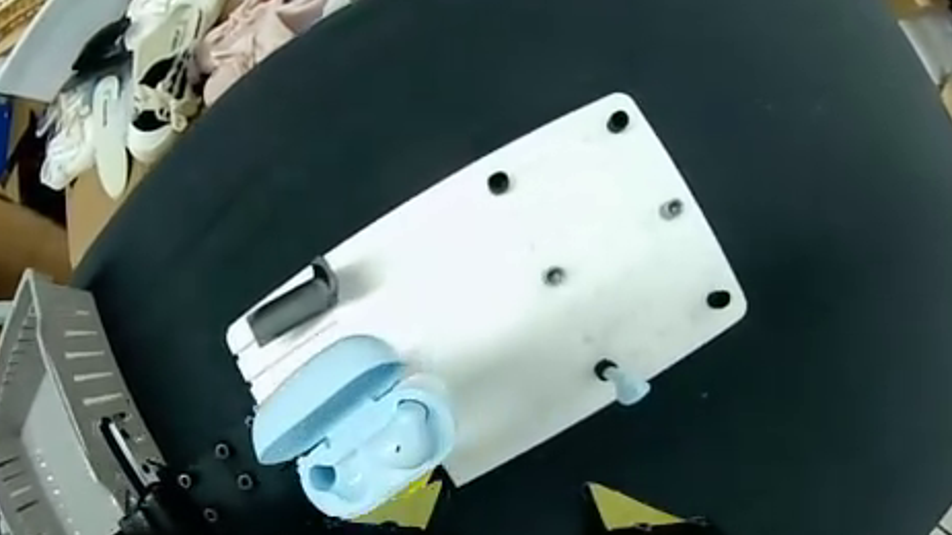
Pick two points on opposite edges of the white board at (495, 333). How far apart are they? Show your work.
Actual size ≈ 15.8 cm
Opposite edges: (417, 197), (553, 434)
Size in pixels = √((553 - 417)² + (434 - 197)²) = 273 px
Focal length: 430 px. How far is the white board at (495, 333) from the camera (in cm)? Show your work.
Distance = focal length · actual size / size in pixels = 430 · 15.8 / 273 = 24.9 cm
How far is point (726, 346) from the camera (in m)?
0.252
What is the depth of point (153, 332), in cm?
24.9
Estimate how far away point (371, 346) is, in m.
0.099
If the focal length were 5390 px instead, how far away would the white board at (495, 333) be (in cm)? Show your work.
Distance = focal length · actual size / size in pixels = 5390 · 15.8 / 273 = 311.9 cm
